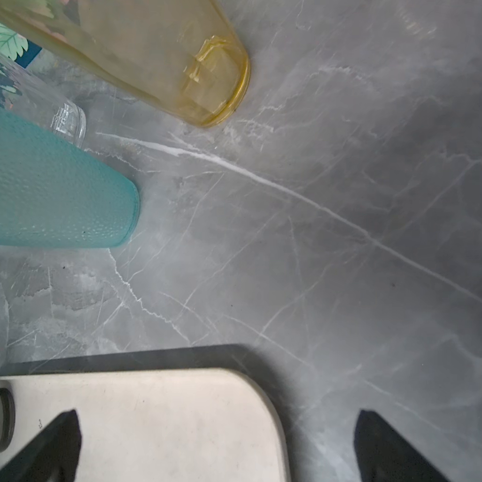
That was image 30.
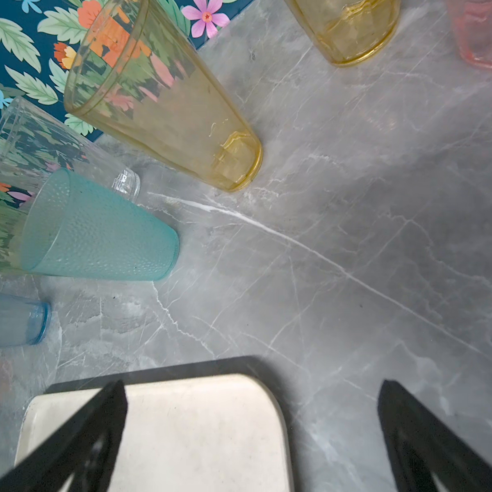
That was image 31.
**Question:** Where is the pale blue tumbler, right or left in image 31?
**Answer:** left

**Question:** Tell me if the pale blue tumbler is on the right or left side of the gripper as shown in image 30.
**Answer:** left

